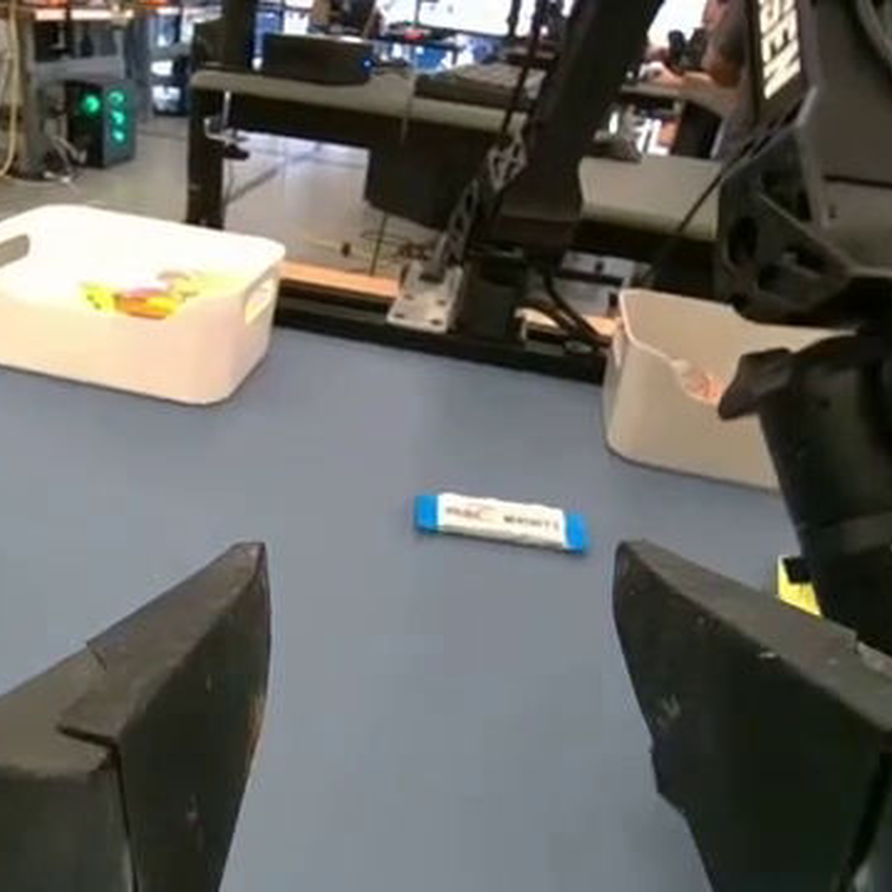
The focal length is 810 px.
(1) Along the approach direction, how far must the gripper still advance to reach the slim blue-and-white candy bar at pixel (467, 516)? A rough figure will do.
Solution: 0.31 meters
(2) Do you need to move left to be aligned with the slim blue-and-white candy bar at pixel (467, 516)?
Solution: Nope
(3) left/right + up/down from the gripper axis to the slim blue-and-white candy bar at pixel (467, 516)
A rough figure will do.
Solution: Right: 0.04 meters, down: 0.13 meters
